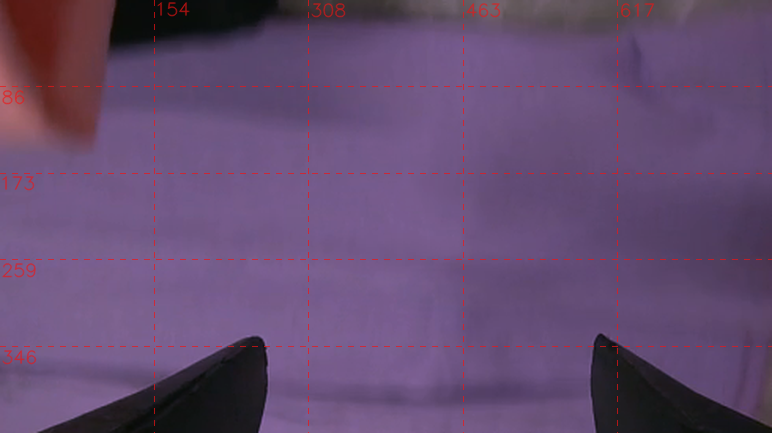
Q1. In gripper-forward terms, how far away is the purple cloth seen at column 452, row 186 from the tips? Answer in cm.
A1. 8.0

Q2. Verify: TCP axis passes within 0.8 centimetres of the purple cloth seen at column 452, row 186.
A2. no

